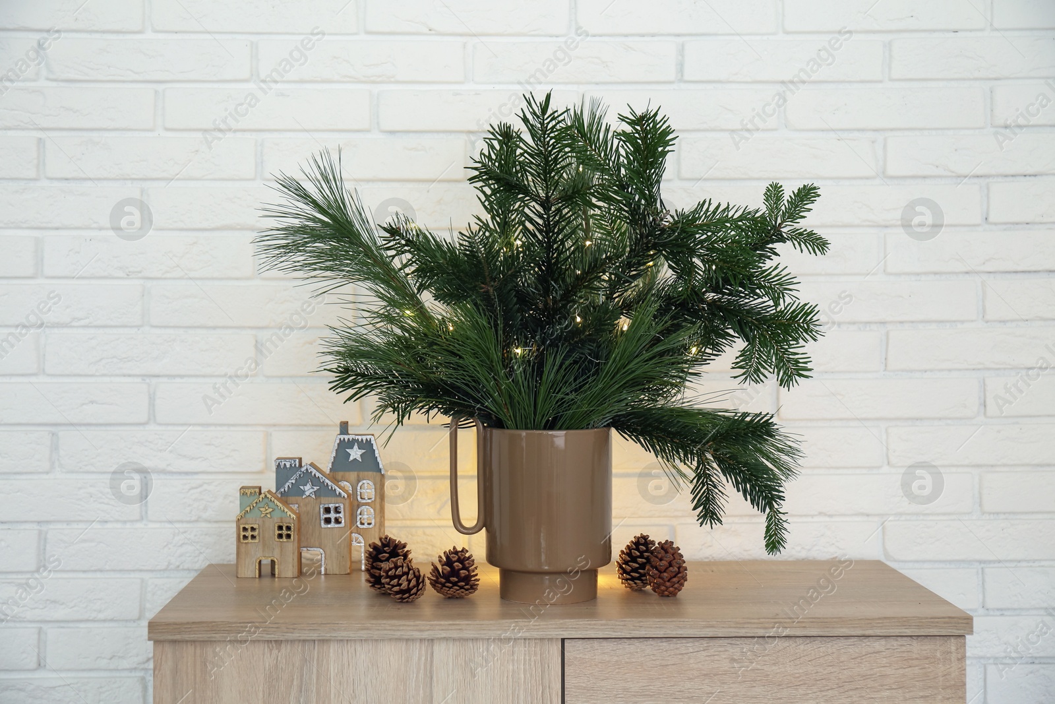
Work out how far the vase handle at pixel (455, 482) is from the camera's viewpoint.

about 1.133 meters

Estimate the distance between the camera and the spot at (605, 252).

about 1.128 meters

Which is more close to camera, the spot at (794, 98) or the wooden tabletop at pixel (599, 617)?

the wooden tabletop at pixel (599, 617)

Report the depth value at the brown ceramic vase at pixel (541, 509).

about 1.085 meters

Tell me the distance from the viewpoint to the green foliage at pixel (570, 299).

about 1.127 meters

depth of the decorative wooden house at pixel (360, 487)

about 1.233 meters

What is the distance between the camera and the spot at (187, 287)?

about 1.339 meters

Distance between the brown ceramic vase at pixel (541, 509) and the wooden tabletop at pixel (599, 617) please

about 0.120 meters

